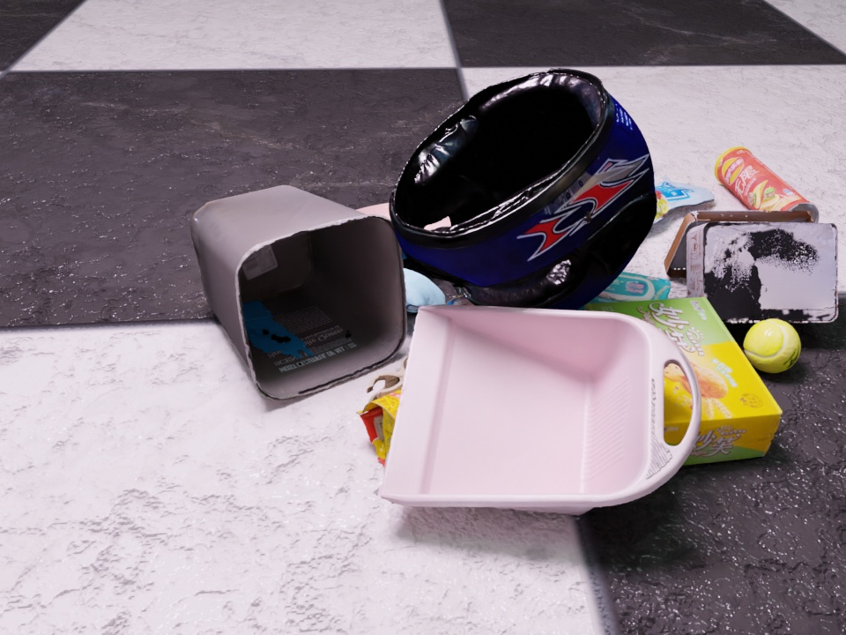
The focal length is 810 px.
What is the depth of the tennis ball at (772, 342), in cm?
97.9
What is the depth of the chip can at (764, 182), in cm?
132.0
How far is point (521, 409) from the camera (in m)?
0.71
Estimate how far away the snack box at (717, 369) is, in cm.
91.1
